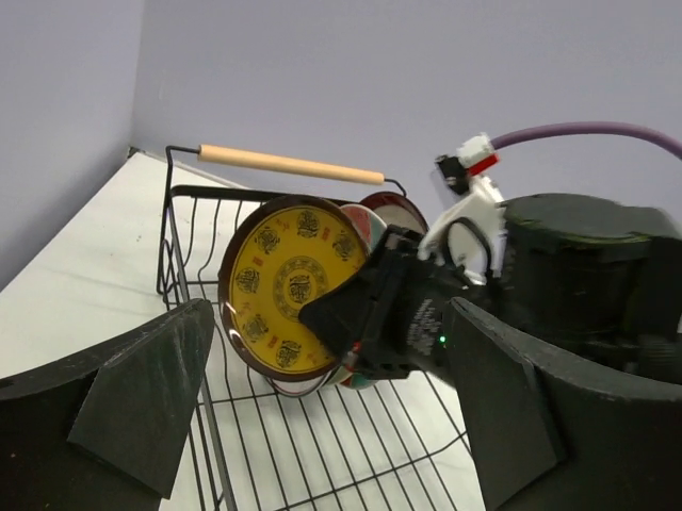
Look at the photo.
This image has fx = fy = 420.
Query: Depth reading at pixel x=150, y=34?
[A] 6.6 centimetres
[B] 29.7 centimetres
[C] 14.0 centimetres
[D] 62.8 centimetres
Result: D
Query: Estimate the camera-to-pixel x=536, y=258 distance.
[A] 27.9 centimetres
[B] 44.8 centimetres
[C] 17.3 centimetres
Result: C
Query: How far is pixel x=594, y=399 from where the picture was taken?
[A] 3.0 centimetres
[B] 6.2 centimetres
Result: B
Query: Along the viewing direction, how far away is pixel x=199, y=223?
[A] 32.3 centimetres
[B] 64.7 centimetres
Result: B
